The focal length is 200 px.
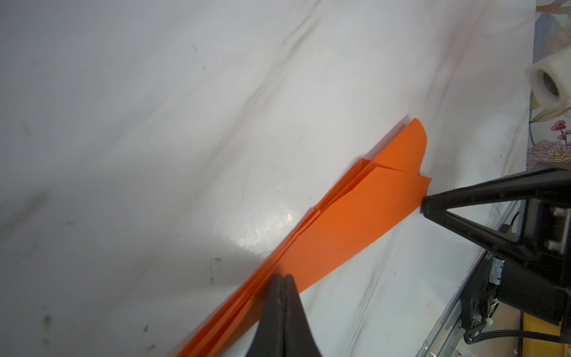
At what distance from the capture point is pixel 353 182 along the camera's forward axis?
0.12 m

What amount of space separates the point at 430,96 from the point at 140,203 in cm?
20.8

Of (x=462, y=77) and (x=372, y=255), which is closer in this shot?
(x=372, y=255)

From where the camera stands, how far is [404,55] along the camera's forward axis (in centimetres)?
13.9

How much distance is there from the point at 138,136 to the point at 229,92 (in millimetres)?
34

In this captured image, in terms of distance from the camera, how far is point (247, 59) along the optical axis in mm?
80

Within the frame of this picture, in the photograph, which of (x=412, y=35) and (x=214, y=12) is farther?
(x=412, y=35)

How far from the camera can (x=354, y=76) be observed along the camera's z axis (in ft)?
0.37

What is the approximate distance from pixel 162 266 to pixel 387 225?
0.14 meters

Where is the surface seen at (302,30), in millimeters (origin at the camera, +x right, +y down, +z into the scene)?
(9, -62, 92)

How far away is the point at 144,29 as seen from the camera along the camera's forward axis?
0.06 meters

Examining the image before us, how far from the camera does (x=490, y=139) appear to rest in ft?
0.87

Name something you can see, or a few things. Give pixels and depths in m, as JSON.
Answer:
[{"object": "folded orange paper", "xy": [356, 222], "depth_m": 0.125}, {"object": "marble table", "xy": [154, 123], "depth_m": 0.065}]

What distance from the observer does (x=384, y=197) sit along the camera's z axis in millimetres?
138

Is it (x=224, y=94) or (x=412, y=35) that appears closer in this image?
(x=224, y=94)

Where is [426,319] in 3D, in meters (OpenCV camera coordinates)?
(0.146, 0.137, 0.202)

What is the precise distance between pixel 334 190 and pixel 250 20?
0.280 feet

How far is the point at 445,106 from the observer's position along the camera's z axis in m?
0.18
